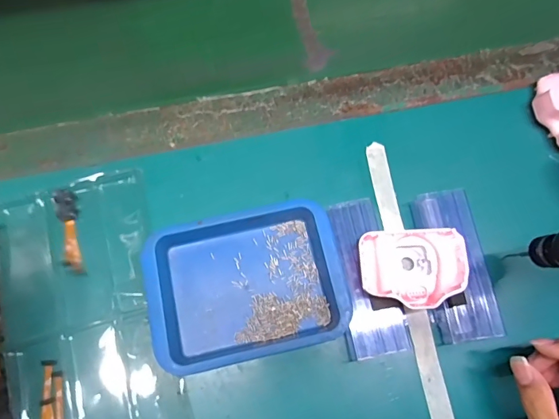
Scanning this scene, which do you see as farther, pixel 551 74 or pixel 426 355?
pixel 551 74

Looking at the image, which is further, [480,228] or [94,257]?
[480,228]

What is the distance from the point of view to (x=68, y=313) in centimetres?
36.0

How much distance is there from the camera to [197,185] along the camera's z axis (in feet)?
1.312

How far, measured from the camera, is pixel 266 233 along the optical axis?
1.250 ft

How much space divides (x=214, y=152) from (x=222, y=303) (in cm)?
14.4

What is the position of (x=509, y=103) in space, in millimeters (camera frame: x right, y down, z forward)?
(230, -106, 426)

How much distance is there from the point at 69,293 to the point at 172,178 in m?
0.133

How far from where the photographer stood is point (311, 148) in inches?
16.20

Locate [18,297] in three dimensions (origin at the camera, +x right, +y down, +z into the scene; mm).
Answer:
(-220, 74, 358)

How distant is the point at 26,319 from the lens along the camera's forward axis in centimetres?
35.4

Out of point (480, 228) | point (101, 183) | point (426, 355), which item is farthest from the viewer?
point (480, 228)

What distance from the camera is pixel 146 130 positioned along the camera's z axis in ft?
1.357

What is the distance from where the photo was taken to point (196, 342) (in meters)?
0.349

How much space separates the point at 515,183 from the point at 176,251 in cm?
35.3

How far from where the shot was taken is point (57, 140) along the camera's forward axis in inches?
16.07

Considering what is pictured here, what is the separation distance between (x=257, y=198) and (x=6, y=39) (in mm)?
461

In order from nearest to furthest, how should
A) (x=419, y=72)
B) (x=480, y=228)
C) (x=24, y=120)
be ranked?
(x=419, y=72)
(x=480, y=228)
(x=24, y=120)

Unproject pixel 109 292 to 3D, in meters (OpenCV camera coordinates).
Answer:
(-0.147, 0.071, 0.366)

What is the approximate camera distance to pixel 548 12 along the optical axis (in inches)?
45.16

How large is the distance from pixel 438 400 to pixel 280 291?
154mm

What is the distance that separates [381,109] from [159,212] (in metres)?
0.238
